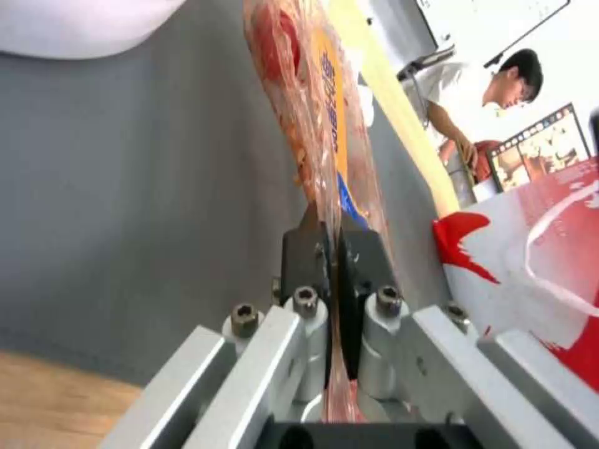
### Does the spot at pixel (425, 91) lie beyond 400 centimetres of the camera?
No.

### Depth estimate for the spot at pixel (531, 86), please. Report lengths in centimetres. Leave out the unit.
188.9

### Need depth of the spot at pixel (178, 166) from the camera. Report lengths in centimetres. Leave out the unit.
16.1

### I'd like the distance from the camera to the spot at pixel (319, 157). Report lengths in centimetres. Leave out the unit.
13.8

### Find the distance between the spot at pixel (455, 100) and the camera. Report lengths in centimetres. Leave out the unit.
194.6

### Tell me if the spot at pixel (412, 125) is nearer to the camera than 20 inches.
No.

